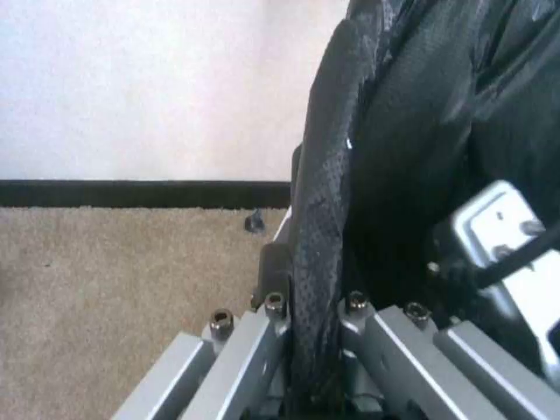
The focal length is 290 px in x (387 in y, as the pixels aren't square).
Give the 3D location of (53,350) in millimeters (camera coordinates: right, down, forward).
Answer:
(-346, 158, 434)

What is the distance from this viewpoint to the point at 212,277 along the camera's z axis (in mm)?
519

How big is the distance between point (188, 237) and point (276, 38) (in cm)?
32.1

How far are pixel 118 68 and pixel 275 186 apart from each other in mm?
304

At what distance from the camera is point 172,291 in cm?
49.9

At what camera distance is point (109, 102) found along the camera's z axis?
0.447 metres

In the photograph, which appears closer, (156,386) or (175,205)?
(156,386)

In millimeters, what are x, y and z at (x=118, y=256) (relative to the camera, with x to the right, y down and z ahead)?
(-297, 61, 525)

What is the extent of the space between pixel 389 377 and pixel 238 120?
441 mm

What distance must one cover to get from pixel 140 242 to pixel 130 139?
147 millimetres

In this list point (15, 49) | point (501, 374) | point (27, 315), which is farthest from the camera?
point (27, 315)

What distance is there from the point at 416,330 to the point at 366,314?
0.018m

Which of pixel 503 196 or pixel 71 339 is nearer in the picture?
pixel 503 196

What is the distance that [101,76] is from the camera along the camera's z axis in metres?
0.419

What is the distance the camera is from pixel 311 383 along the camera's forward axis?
0.093 meters

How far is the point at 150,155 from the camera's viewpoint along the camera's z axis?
0.516 metres

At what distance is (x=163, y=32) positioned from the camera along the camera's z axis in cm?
38.9

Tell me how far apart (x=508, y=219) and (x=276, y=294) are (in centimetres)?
9.0

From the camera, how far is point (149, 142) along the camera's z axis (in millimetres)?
500

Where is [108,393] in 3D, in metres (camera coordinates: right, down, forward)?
(-0.247, 0.197, 0.410)

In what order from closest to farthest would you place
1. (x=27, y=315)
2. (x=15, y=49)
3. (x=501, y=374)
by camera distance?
(x=501, y=374) → (x=15, y=49) → (x=27, y=315)

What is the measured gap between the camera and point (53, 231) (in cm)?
54.1

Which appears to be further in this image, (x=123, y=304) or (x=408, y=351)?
(x=123, y=304)
